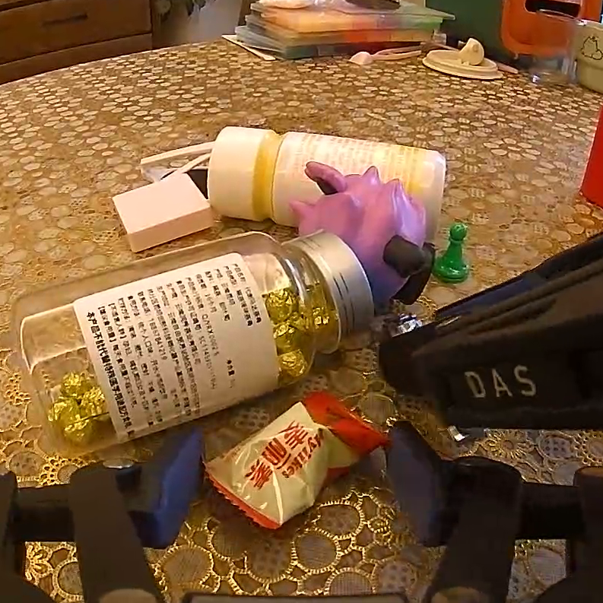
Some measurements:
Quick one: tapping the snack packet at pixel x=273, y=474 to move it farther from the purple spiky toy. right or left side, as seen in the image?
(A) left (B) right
(B) right
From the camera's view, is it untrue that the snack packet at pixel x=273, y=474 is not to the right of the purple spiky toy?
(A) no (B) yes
(A) no
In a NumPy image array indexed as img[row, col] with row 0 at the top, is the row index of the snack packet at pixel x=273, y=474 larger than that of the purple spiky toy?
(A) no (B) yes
(B) yes
